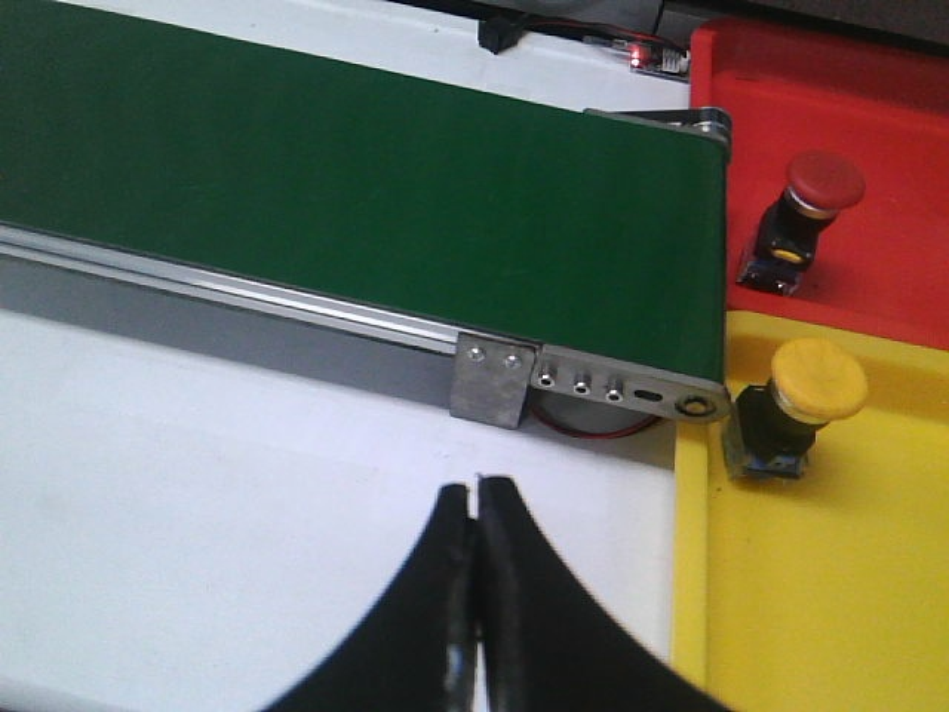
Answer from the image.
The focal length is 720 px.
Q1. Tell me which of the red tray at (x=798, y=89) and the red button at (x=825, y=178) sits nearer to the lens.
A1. The red button

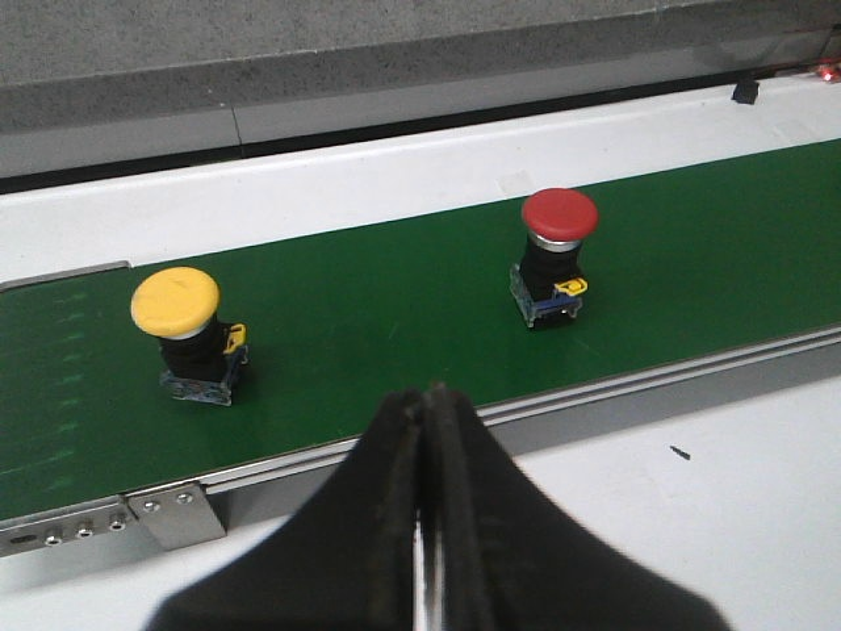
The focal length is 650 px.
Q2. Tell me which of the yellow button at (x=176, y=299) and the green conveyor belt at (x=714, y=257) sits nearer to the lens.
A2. The yellow button

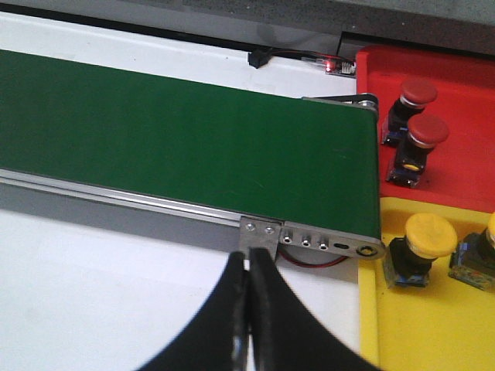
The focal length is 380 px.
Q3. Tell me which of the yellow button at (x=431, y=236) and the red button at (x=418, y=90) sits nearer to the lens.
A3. The yellow button

